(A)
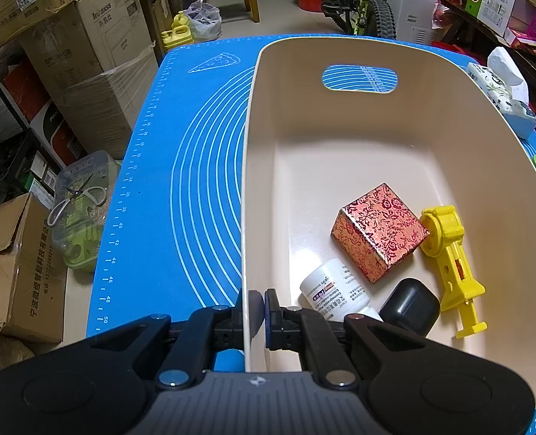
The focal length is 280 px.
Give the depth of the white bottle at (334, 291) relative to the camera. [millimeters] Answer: Roughly 184 mm from the viewpoint.
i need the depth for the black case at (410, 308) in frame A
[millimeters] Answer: Somewhere near 184 mm.
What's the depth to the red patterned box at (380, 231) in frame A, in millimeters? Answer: Around 203 mm.
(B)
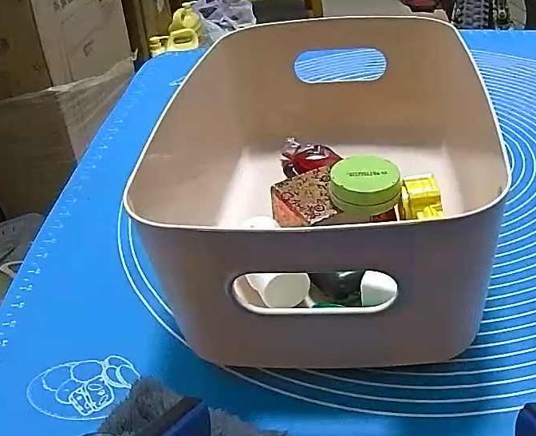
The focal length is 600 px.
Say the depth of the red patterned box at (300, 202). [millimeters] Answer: Roughly 418 mm.
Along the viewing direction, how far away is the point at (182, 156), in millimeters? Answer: Maybe 411 mm.
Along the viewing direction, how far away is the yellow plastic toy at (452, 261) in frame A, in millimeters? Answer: Close to 191 mm.
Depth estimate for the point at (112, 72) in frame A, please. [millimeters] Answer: It's about 671 mm away.
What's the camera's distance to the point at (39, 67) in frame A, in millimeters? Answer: 561 mm from the camera.
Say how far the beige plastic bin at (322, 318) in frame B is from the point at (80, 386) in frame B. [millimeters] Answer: I'd say 172 mm.
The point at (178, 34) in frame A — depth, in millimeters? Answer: Roughly 1120 mm.
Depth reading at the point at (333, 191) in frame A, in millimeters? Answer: Roughly 274 mm from the viewpoint.
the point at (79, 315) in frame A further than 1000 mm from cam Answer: No
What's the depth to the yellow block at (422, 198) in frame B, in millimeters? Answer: 394 mm, roughly.
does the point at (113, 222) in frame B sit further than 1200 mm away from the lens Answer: No
